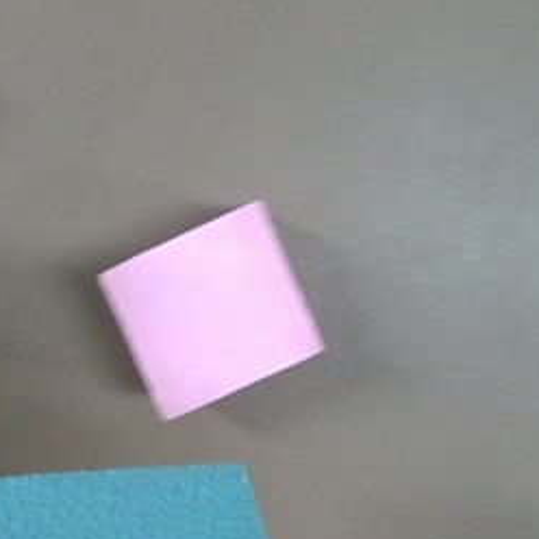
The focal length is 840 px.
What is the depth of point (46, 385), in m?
0.372
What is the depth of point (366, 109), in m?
0.348
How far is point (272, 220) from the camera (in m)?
0.357
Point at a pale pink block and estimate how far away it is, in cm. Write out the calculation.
Location: (209, 309)
Edge pixels: (131, 348), (291, 275)
Apparent span = √((291 − 131)² + (348 − 275)²) = 176 px
True span ≈ 6.3 cm
Depth = focal length × true span / apparent span = 840 × 6.3 / 176 = 30.1 cm
